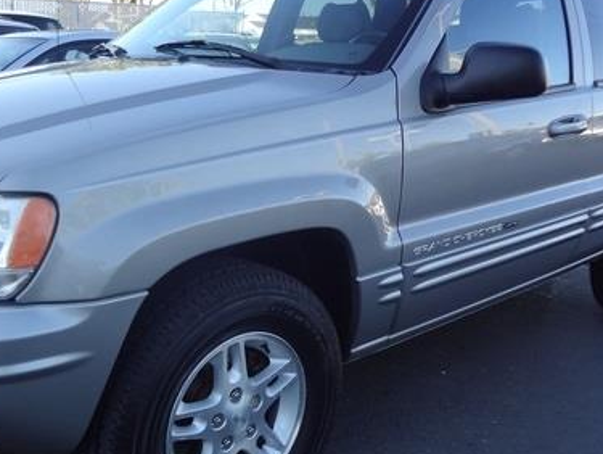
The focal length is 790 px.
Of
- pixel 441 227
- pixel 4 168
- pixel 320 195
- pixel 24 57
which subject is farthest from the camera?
pixel 24 57

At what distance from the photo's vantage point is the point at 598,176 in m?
3.70

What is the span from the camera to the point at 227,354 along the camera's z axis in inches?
89.8

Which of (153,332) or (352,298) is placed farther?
(352,298)

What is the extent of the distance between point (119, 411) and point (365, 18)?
1.64 meters

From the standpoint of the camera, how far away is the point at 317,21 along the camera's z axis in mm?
2975

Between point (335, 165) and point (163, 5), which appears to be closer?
point (335, 165)

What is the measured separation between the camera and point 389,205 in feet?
8.39

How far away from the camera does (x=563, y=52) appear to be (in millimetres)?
3419

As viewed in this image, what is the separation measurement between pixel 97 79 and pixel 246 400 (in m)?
1.16

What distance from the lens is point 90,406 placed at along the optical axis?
193cm

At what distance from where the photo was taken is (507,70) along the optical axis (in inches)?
102

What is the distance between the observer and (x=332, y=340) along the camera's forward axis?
2470 millimetres

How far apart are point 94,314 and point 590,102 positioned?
8.11 ft

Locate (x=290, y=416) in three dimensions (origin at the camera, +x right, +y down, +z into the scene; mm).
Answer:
(-36, 599, 2500)

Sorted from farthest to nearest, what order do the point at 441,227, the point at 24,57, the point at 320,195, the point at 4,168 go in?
the point at 24,57 > the point at 441,227 > the point at 320,195 > the point at 4,168

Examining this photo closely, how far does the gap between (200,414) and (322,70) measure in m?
1.20

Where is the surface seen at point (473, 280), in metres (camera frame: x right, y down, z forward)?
(0.64, 0.20, 3.02)

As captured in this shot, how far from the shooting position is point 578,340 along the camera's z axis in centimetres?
429

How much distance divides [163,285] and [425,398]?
1.73 m

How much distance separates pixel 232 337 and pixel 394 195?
28.8 inches

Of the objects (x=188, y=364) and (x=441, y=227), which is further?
(x=441, y=227)

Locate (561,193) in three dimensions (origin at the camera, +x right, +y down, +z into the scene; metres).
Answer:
(1.07, -0.13, 3.41)
